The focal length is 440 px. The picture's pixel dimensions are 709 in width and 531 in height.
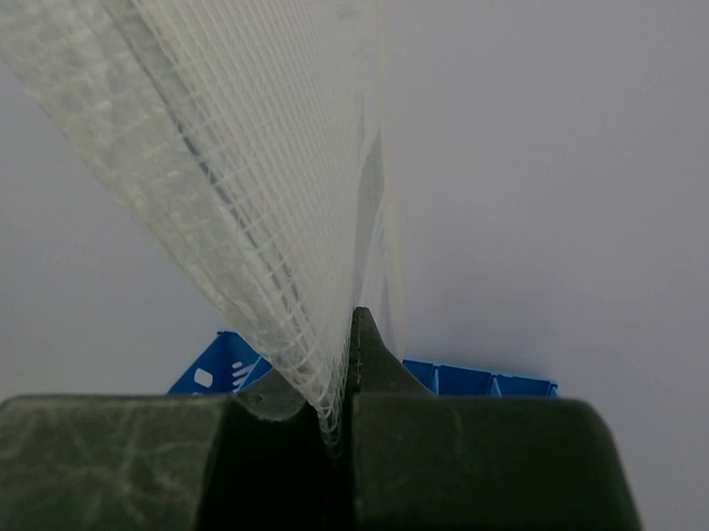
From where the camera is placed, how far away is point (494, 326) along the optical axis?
1.228 feet

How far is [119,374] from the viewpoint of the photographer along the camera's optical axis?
477mm

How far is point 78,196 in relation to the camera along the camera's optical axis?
41.4cm

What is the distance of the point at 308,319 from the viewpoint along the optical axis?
0.079 metres

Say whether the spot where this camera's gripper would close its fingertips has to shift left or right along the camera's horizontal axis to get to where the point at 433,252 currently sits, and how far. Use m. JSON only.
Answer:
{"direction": "right", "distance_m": 0.064}

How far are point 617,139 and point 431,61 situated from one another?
5.73 inches

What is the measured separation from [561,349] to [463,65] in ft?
0.799

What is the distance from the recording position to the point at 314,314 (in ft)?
0.269

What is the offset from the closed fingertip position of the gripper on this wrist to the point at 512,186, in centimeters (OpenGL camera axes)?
(12.0, 7.8, -18.6)

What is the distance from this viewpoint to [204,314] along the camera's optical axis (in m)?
0.429

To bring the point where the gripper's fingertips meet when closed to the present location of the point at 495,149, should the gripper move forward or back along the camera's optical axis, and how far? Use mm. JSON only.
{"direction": "forward", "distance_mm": 179}

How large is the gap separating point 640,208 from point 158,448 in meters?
0.369

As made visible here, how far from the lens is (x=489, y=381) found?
0.381 m

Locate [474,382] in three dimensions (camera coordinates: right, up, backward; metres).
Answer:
(0.098, -0.105, -0.384)

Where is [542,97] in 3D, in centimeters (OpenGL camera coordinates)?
(12.9, 11.9, -31.0)

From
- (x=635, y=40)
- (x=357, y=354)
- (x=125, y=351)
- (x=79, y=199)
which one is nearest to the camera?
(x=357, y=354)

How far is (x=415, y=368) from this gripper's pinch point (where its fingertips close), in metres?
0.258

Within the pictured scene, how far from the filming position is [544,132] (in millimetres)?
318

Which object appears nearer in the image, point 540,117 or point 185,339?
point 540,117

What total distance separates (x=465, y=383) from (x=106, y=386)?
1.296 feet

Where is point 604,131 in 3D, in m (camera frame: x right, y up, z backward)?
(0.173, 0.095, -0.310)

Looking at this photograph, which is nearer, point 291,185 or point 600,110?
point 291,185

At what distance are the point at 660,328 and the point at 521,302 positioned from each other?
0.363 ft

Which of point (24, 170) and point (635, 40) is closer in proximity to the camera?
point (635, 40)

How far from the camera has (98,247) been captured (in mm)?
428

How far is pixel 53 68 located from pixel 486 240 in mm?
333

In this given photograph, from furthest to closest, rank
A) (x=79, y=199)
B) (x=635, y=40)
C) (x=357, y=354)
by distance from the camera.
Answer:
(x=79, y=199) → (x=635, y=40) → (x=357, y=354)
